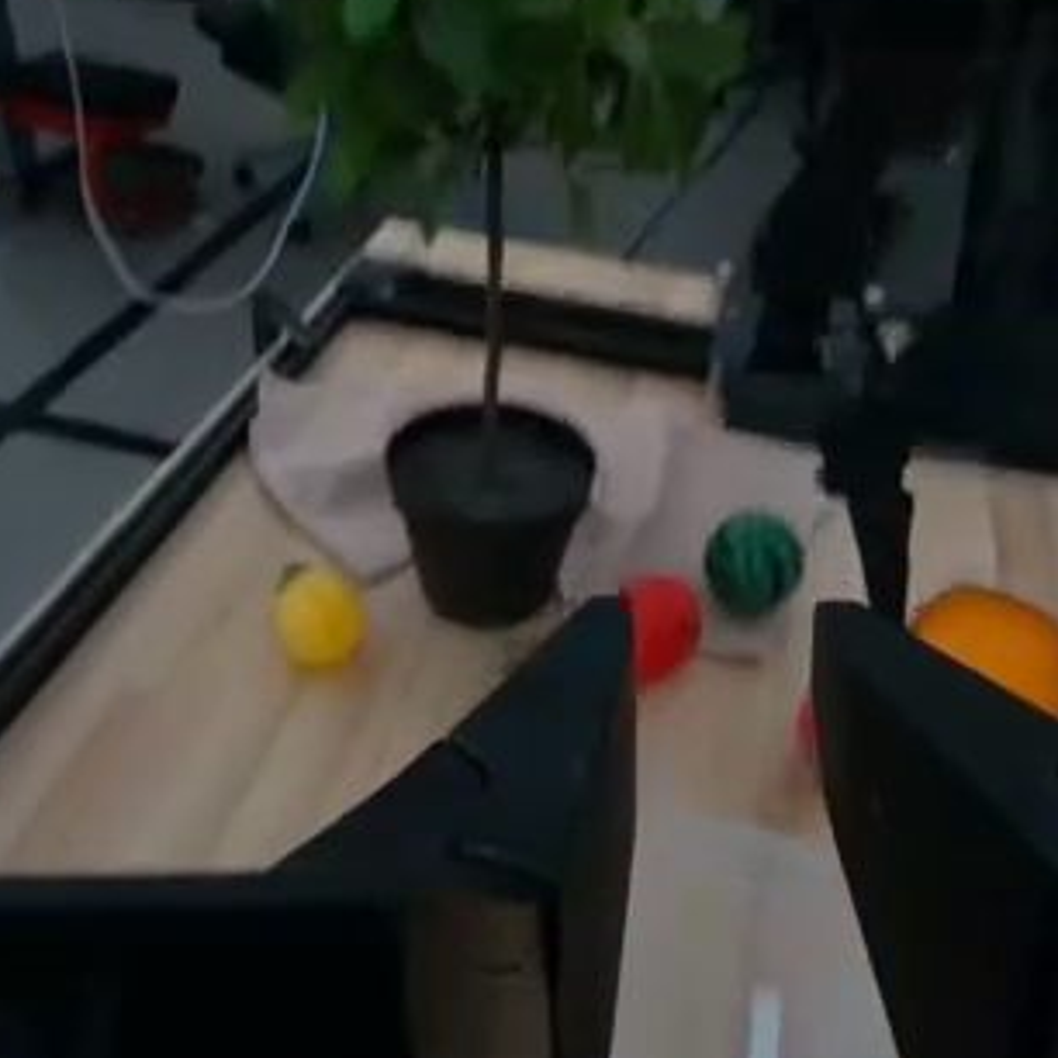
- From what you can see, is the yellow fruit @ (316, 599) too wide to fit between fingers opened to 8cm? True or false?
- False
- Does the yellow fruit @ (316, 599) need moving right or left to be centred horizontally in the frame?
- Right
